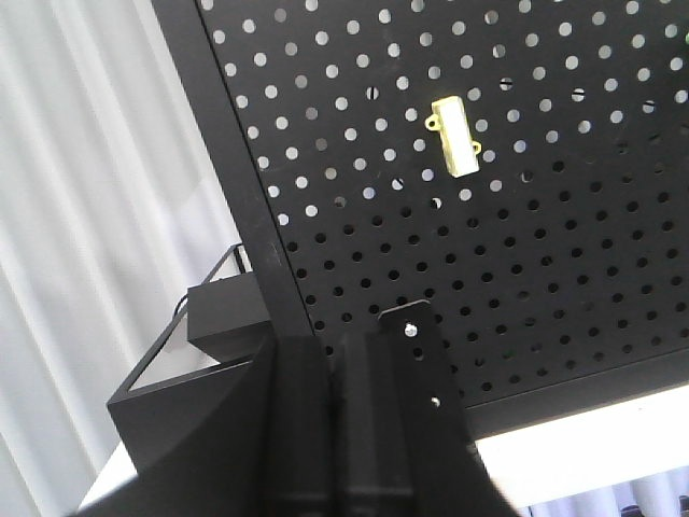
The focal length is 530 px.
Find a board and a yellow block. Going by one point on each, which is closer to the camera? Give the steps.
Board: at (560, 268), depth ~ 28.4 cm
Yellow block: at (454, 137), depth ~ 25.2 cm
Comparison: 25.2 < 28.4
Answer: yellow block
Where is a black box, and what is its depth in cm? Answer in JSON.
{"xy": [224, 312], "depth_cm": 35.0}
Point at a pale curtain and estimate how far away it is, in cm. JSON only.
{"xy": [85, 215], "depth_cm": 100.2}
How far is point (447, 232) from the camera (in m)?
0.282
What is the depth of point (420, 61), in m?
0.259
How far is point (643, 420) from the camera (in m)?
0.290
